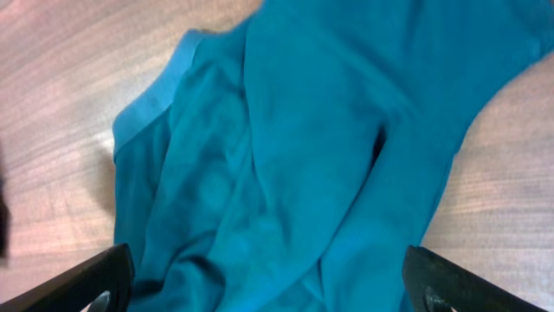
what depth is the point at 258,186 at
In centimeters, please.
28.4 cm
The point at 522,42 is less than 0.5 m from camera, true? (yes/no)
Yes
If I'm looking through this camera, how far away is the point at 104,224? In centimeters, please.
38.1 cm
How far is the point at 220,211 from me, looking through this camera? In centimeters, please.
30.7 cm
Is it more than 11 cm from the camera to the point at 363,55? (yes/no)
Yes
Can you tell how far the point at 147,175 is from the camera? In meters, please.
0.330 m
